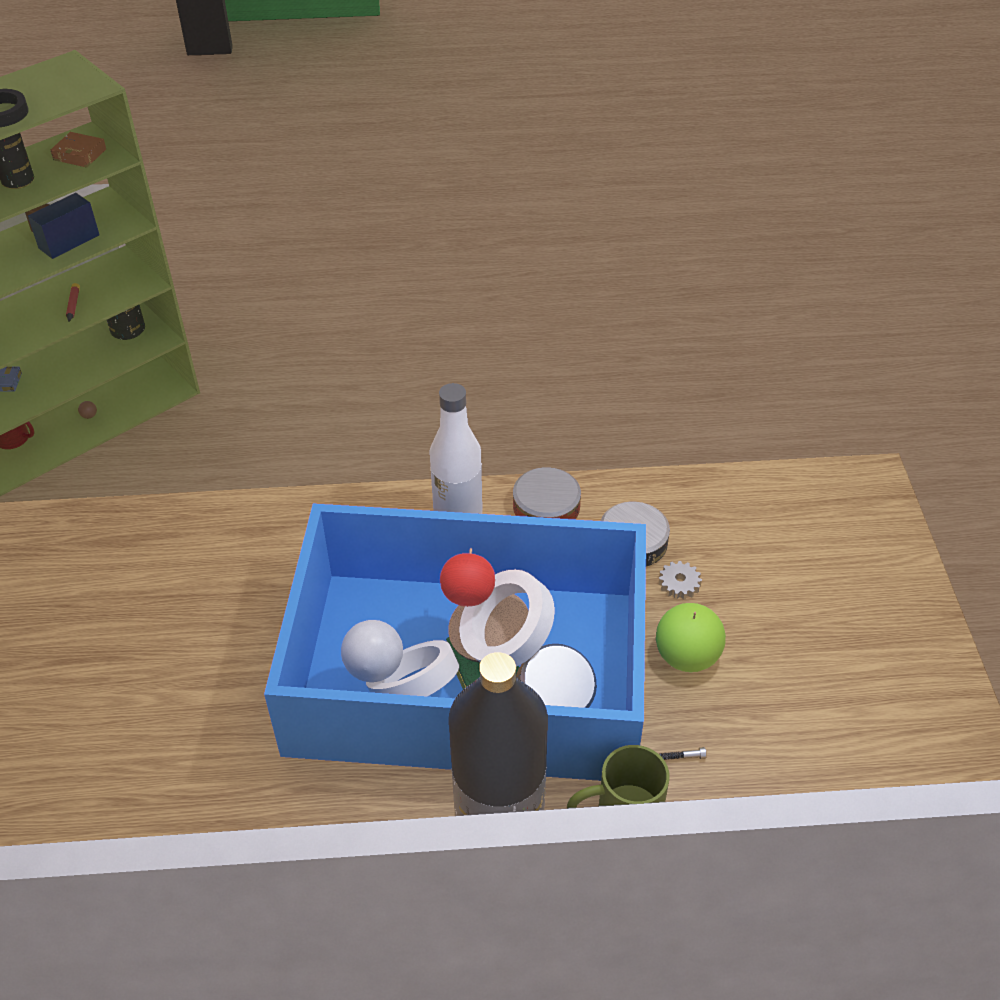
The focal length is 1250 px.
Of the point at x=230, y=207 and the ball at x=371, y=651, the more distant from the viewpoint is the point at x=230, y=207.
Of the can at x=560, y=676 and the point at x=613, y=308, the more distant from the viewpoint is the point at x=613, y=308.
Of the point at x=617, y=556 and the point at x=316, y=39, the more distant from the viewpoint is the point at x=316, y=39.
